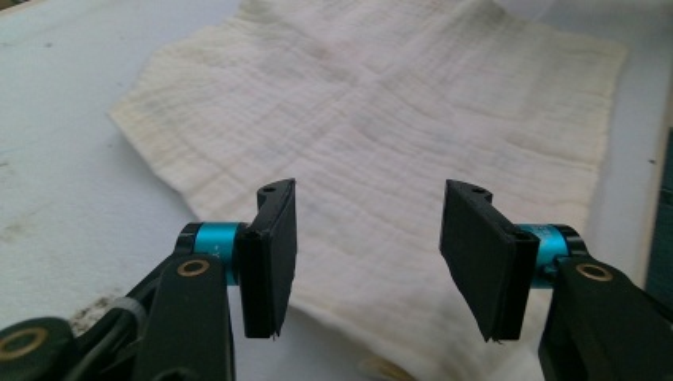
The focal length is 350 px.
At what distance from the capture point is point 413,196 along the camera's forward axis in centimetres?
17.3

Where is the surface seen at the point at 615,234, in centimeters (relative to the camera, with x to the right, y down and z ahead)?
(12.8, 2.0, 15.7)

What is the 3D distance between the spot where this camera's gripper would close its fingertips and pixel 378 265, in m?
0.04

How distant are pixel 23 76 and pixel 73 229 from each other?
16.8 centimetres

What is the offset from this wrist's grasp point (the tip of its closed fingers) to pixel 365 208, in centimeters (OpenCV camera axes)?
(0.5, 0.1, 5.4)

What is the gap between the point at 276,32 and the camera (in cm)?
28.4

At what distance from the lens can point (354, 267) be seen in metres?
0.15

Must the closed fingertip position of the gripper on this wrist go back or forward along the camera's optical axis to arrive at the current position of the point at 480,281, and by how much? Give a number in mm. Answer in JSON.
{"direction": "back", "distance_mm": 32}

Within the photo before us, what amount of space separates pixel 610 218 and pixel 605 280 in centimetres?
12.6

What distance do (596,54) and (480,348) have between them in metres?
0.24

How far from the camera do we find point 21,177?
0.614 feet

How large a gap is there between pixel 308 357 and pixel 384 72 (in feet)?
0.63

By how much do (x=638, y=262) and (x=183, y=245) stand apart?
7.14 inches

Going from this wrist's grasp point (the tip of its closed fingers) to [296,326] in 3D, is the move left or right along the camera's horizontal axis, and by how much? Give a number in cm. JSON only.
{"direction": "left", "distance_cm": 2.5}

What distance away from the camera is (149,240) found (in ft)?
0.52

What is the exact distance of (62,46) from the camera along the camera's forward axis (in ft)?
0.91

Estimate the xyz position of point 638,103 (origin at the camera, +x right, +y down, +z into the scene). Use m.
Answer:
(0.191, -0.055, 0.216)

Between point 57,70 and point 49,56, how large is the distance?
27mm

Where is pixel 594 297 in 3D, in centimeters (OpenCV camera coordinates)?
(4.5, 1.9, 6.0)

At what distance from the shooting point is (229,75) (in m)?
0.24

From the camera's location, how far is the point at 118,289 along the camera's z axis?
0.14m

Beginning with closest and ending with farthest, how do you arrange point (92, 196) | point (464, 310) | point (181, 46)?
point (464, 310) → point (92, 196) → point (181, 46)

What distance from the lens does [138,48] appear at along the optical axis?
273 mm

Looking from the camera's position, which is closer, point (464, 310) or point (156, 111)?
point (464, 310)

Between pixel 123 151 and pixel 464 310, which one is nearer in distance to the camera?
pixel 464 310

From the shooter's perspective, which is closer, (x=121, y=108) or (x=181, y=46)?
(x=121, y=108)

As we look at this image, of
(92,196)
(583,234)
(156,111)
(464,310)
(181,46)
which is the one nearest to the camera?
(464,310)
